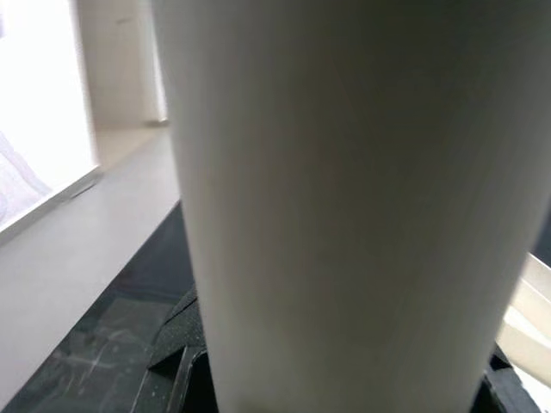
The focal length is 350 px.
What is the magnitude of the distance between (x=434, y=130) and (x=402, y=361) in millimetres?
38

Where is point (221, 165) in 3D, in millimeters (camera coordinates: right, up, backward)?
(-8, 6, -51)

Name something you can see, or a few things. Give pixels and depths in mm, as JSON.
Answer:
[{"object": "leg", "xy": [343, 215], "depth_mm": 47}]

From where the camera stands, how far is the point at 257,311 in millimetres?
58

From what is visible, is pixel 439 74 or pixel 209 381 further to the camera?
pixel 209 381

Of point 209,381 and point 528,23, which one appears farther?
point 209,381

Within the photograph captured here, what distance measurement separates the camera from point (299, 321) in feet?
0.18

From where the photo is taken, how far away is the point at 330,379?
0.06 meters

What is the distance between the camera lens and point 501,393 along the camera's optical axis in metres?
0.06

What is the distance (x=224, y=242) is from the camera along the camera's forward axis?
0.181ft

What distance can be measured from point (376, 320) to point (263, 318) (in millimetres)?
18

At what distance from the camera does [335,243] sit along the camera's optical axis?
0.05 metres

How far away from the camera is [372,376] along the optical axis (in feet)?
0.20

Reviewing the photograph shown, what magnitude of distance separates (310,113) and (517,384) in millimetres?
63

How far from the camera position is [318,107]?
0.04 metres

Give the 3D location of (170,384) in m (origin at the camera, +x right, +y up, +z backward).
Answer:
(-0.019, -0.033, -0.063)

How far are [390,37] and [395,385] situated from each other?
0.181 ft
